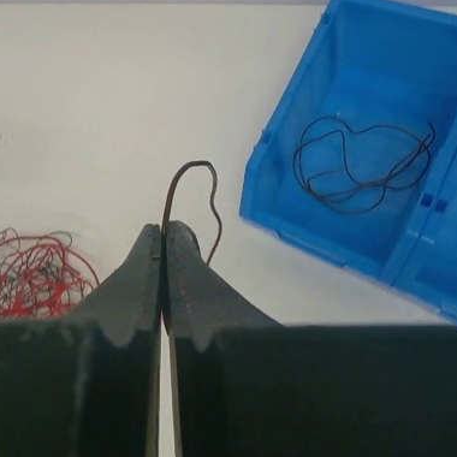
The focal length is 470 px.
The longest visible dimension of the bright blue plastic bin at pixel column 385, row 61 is 9.6 in.
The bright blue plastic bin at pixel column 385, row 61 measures 5.8 in across.
